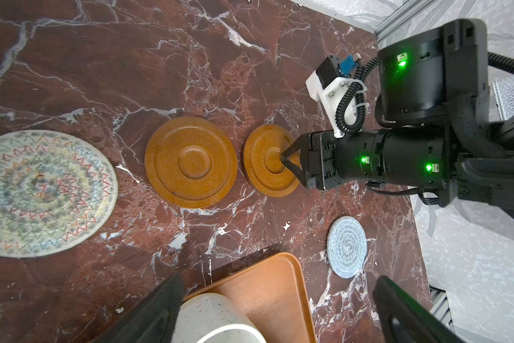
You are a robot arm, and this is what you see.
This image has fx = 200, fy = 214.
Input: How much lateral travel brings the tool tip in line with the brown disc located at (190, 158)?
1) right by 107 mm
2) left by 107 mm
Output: 2
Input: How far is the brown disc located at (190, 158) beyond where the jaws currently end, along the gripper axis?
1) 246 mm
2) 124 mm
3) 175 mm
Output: 3
